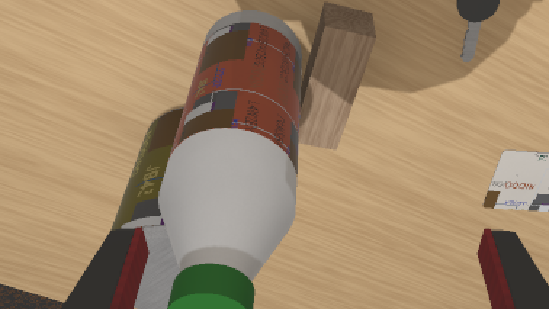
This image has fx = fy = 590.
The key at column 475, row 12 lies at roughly 12.6in from the camera.
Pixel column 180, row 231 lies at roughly 8.9in from the camera.
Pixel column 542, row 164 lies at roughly 15.3in from the camera.
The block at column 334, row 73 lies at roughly 12.7in from the camera.
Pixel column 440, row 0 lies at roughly 12.6in from the camera.
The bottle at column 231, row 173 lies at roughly 9.1in from the camera.
